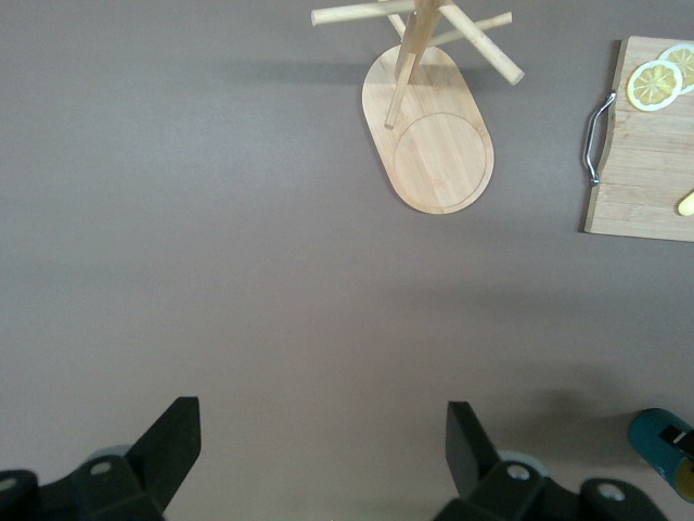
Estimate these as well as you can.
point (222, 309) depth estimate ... 60 cm
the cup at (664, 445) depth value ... 55 cm
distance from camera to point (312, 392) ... 62 cm
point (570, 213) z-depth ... 56 cm
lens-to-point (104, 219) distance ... 58 cm
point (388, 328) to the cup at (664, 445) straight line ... 39 cm
